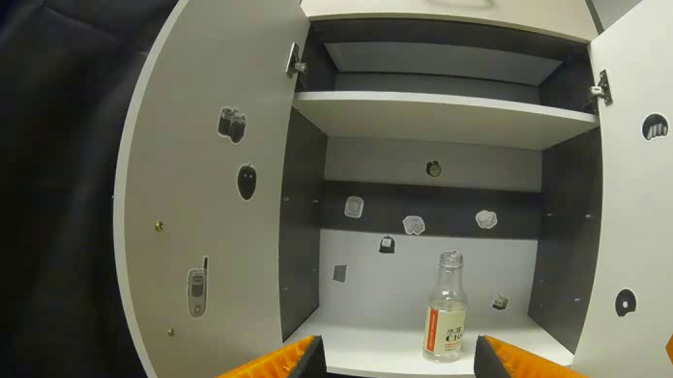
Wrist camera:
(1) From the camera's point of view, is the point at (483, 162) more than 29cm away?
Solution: yes
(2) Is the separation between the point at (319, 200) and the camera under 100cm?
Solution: yes
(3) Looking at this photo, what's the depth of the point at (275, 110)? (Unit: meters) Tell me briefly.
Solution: The point at (275, 110) has a depth from the camera of 0.392m.
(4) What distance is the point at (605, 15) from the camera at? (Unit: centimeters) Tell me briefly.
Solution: From the viewpoint of this photo, the point at (605, 15) is 32.6cm away.
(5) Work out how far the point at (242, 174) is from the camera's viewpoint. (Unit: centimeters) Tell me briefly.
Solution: The point at (242, 174) sits 32.9cm from the camera.
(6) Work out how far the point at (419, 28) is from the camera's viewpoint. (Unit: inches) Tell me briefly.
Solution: Seen from the camera, the point at (419, 28) lies at a depth of 16.9in.
